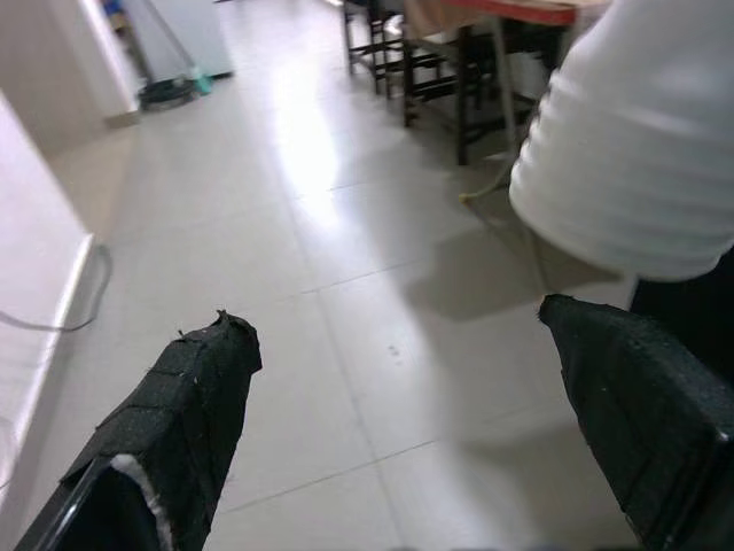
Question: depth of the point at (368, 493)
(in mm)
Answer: 838 millimeters.

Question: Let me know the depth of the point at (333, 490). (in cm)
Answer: 85 centimeters.

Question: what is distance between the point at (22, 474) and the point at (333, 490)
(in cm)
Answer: 59 centimeters.

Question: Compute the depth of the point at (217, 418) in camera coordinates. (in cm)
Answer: 8 centimeters.

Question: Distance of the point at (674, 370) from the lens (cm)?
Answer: 7 centimeters.

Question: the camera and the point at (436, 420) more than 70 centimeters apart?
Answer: Yep.

